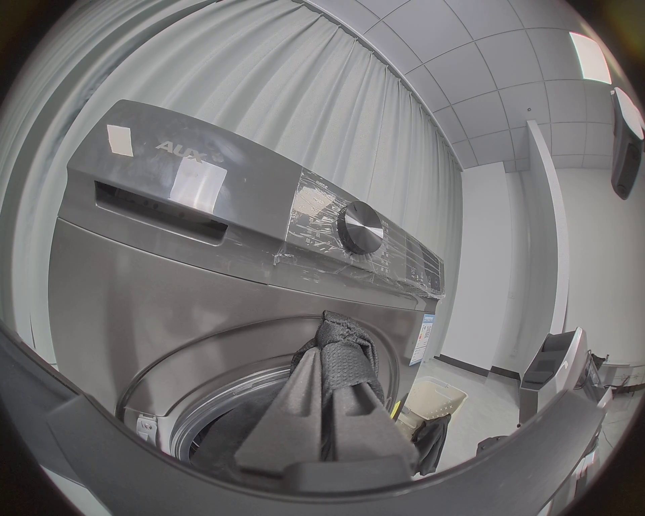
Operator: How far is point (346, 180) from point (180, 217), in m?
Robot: The distance is about 0.903m.
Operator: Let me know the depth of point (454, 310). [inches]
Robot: 73.6in.
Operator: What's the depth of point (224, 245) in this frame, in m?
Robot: Somewhere near 0.133m.
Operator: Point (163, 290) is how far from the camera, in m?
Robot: 0.110m from the camera.
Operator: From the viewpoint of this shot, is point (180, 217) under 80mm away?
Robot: No.
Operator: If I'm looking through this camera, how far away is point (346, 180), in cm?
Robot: Roughly 89.6cm from the viewpoint.
